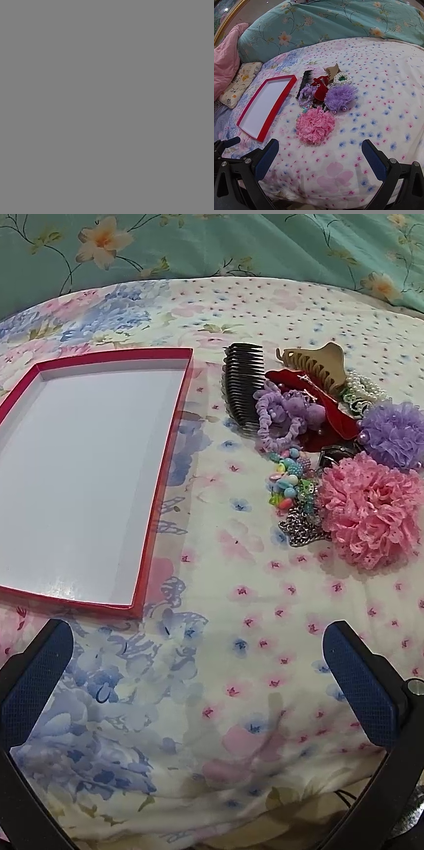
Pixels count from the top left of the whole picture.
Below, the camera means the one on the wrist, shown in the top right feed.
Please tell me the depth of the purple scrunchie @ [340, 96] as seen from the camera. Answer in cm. 23.0
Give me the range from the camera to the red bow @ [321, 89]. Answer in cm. 29.5
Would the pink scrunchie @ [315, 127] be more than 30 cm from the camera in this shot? Nope
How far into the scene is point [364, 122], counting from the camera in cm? 19.1
